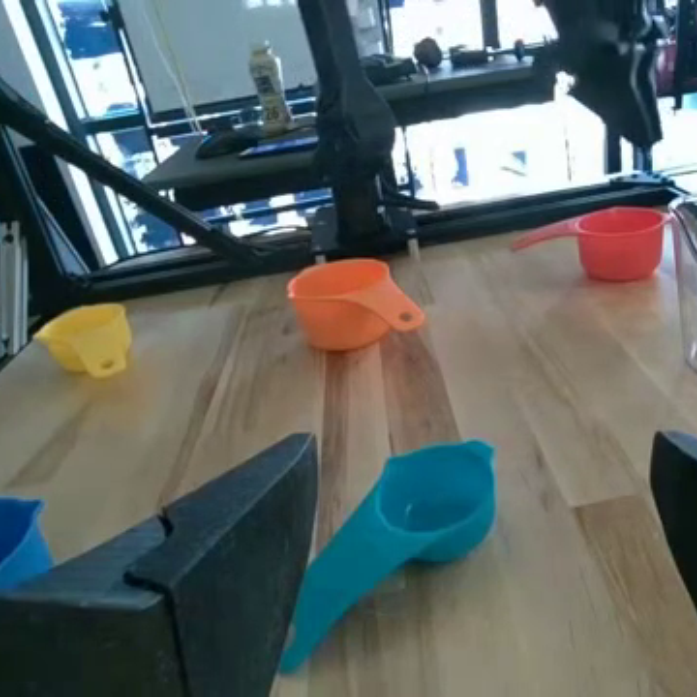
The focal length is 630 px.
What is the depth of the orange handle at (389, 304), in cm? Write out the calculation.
Actual size ≈ 5.3 cm
Endpoints: (363, 290), (422, 322)
Apparent size = √((422 − 363)² + (322 − 290)²) = 67 px
Depth = focal length × actual size ÷ apparent size = 630 × 5.3 ÷ 67 = 49.8 cm
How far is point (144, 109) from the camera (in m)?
3.374
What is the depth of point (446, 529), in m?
0.278
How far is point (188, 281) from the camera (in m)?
0.729
